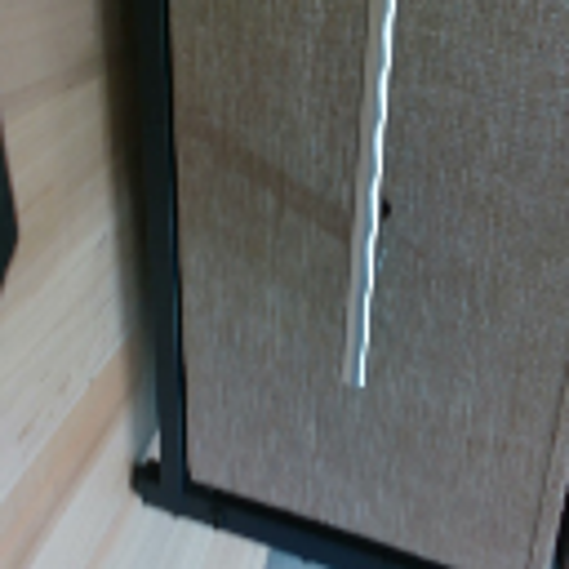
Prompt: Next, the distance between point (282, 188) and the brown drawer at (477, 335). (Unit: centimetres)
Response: 10.1 centimetres

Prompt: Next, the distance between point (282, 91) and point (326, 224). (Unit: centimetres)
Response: 4.9 centimetres

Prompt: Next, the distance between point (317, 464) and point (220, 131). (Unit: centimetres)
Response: 13.9 centimetres

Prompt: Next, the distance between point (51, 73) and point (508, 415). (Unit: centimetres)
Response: 22.8 centimetres

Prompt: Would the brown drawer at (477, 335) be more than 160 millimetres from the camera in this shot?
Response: yes

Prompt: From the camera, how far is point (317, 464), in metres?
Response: 0.291 metres

